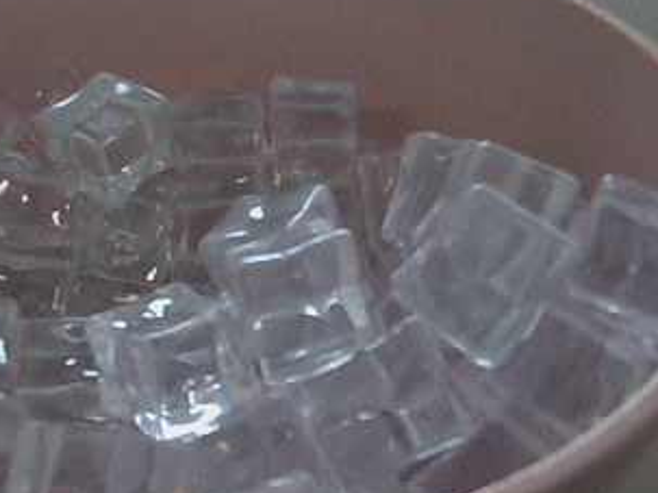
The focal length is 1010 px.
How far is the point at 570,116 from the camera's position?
227 millimetres

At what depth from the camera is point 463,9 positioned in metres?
0.24

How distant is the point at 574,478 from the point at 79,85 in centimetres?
17.4

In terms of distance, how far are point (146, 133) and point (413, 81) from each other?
0.07 m

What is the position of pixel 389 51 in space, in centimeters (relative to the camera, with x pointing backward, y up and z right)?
(-25.8, 5.0, 1.5)

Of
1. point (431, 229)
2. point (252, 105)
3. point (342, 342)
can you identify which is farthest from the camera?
point (252, 105)

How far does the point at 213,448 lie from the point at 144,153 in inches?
3.76

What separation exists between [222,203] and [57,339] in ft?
0.18

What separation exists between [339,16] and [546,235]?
0.10 metres

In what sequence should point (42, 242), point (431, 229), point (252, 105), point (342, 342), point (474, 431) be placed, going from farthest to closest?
point (252, 105) → point (42, 242) → point (431, 229) → point (342, 342) → point (474, 431)

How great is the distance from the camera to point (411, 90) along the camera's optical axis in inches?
10.15

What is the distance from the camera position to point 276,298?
0.654ft

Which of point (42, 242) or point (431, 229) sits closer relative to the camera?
point (431, 229)

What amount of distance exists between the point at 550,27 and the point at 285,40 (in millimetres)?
72

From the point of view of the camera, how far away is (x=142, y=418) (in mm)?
184

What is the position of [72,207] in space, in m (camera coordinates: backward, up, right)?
(-0.237, 0.009, -0.061)

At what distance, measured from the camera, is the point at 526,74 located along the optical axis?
23.5cm

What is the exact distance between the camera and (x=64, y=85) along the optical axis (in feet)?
0.82

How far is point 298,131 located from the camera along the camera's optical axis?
0.25 metres

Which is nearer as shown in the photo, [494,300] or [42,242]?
[494,300]

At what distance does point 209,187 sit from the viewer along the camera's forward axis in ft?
0.81

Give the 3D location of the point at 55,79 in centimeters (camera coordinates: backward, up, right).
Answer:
(-25.3, 4.2, -6.9)

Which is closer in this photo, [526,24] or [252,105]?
[526,24]
